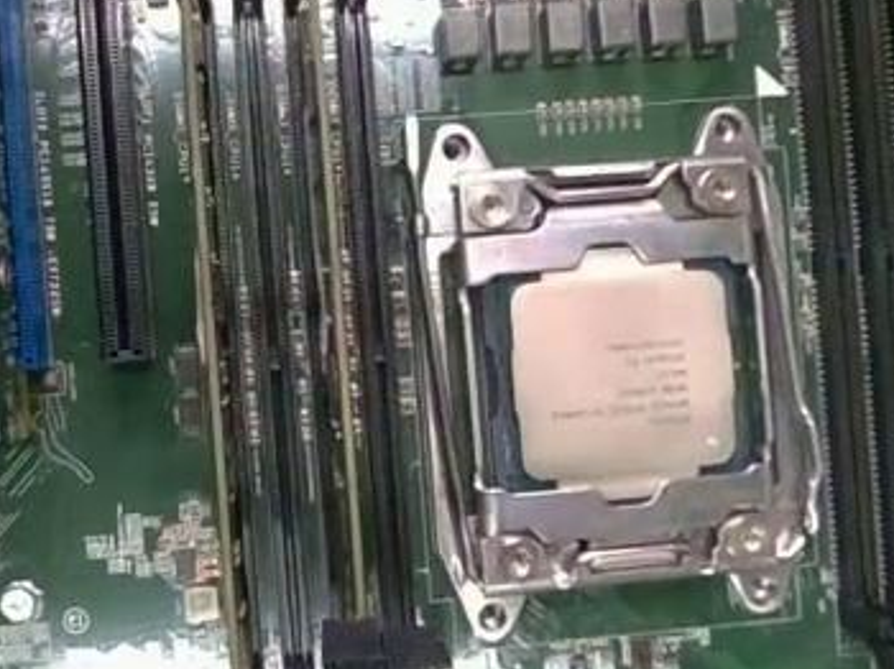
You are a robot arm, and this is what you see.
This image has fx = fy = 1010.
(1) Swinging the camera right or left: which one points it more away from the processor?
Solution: Left
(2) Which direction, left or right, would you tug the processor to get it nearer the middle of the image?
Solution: Left
